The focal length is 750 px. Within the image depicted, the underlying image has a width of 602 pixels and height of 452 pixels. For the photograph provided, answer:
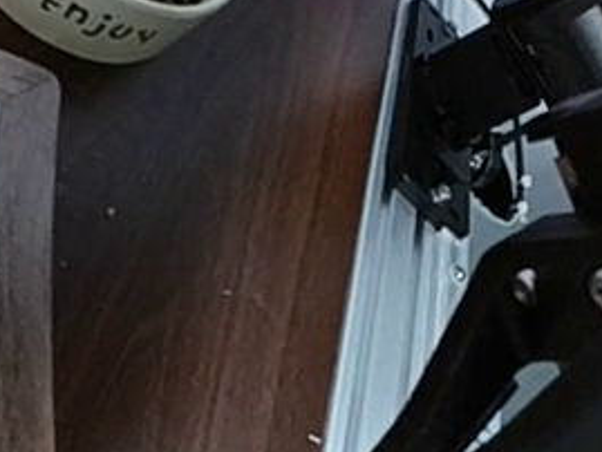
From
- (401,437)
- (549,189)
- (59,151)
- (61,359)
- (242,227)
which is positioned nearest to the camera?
(401,437)

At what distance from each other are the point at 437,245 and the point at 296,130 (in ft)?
0.377

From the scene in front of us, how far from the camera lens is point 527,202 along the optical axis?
0.550m

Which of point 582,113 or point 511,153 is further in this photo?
point 511,153

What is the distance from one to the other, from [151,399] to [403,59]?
1.019 ft

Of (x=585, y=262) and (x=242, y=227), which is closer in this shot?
(x=585, y=262)

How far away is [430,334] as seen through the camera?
38.4cm

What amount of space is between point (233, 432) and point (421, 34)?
0.329 meters

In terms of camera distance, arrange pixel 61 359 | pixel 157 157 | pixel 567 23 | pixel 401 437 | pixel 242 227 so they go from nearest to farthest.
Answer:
1. pixel 401 437
2. pixel 61 359
3. pixel 157 157
4. pixel 242 227
5. pixel 567 23

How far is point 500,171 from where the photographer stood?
519 millimetres

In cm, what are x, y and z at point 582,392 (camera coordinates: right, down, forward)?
(3.8, 2.2, 9.4)

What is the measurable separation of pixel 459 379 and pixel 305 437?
17.8 centimetres

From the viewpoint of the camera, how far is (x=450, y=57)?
1.492 feet

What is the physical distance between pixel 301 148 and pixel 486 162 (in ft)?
0.603

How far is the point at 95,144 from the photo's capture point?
26.7 centimetres

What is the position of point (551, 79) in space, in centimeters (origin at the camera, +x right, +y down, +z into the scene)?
(14.2, -8.4, 40.7)

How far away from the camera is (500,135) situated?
20.21 inches

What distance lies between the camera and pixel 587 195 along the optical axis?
0.137 metres

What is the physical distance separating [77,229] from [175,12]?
0.283 ft

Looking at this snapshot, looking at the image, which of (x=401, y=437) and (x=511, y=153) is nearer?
(x=401, y=437)

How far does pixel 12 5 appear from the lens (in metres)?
0.250

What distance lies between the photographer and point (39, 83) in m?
0.226

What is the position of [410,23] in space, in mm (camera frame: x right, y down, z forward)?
(75, -141, 509)
